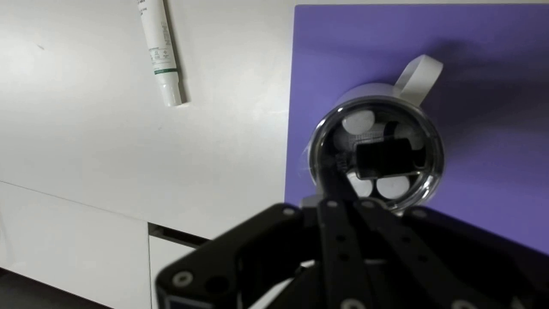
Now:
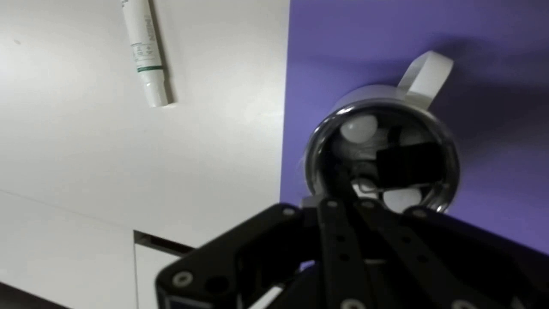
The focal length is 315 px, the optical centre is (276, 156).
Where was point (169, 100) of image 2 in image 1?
[182, 100]
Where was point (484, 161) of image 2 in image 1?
[475, 153]
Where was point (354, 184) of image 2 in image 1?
[352, 173]
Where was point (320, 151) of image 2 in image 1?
[322, 144]
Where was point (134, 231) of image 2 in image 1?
[148, 224]
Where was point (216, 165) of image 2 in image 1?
[226, 159]
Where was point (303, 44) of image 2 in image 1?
[307, 47]
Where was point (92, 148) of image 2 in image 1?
[109, 145]
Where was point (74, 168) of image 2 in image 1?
[92, 164]
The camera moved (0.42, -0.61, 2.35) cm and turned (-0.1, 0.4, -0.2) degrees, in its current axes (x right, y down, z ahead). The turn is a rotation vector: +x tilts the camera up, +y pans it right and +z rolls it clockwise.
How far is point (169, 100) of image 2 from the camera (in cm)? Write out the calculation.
Same point in image 1: (182, 100)
Lens distortion: small
With the camera's turn undone = (182, 100) rotated by (0.1, -0.4, 0.2) degrees = (180, 99)
Parallax in x = 180 - 169 = 11 px
Pixels from centre = 180 - 276 = -96 px
Depth = (focal length · move right - pixels from centre · move ahead) / parallax = (315 · 0.42 - (-96) · 2.35) / 11 = (132.3 - (-225.6)) / 11 = 357.9 / 11 = 32.5 cm
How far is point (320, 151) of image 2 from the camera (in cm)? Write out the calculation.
Same point in image 1: (322, 144)
Lens distortion: small
With the camera's turn undone = (322, 144) rotated by (0.1, -0.4, 0.2) degrees = (320, 144)
Parallax in y = 144 - 151 = -7 px, too small to triangulate
Depth by eye ≈ 18.9 cm
